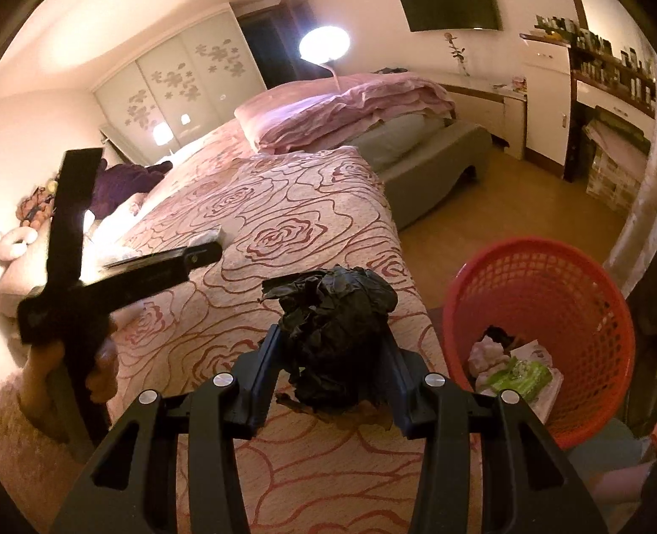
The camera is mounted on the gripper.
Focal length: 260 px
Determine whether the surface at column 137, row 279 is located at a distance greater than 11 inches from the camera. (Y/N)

N.

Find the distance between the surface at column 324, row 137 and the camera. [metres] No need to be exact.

Roughly 0.83 metres.

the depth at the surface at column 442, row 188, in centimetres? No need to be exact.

Roughly 103 centimetres.

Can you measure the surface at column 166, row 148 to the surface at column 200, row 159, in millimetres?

Roughly 2515 millimetres.

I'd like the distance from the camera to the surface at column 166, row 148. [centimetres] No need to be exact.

Roughly 293 centimetres.

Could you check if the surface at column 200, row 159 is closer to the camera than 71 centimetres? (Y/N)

N.

